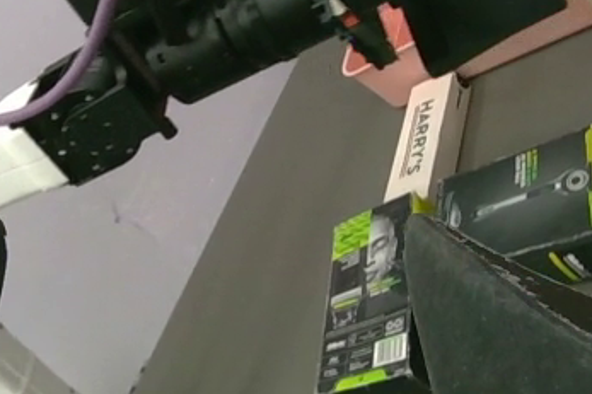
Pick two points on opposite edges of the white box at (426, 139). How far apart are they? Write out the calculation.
True span ≈ 6.3 cm
Opposite edges: (402, 133), (459, 147)
Apparent span = √((459 − 402)² + (147 − 133)²) = 59 px
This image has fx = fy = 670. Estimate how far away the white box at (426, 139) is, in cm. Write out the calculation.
Distance = focal length × true span ÷ apparent span = 670 × 6.3 ÷ 59 = 71.5 cm
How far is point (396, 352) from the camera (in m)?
0.516
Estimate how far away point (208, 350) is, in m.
0.833
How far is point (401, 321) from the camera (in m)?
0.533
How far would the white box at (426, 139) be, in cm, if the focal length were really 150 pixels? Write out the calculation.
Distance = focal length × true span ÷ apparent span = 150 × 6.3 ÷ 59 = 16.0 cm
